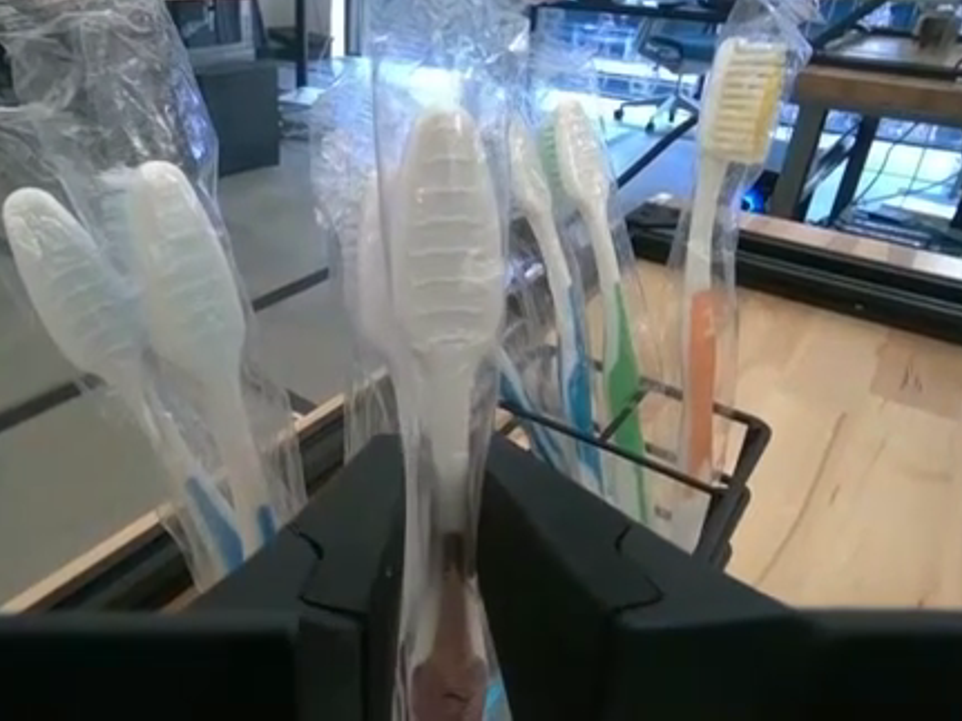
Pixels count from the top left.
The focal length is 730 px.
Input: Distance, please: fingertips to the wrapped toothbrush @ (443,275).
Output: ~0.03 meters
